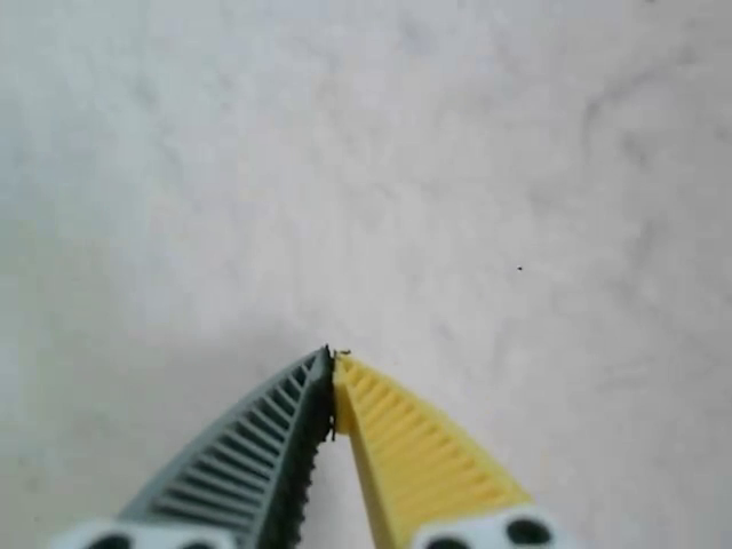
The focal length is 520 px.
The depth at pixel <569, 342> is 14 cm.
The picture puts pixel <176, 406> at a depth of 14 cm.
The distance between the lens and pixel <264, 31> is 16 cm.
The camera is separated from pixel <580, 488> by 13 cm.
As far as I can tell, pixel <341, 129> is 16 cm from the camera.
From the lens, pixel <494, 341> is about 14 cm away.
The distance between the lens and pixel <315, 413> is 11 cm.
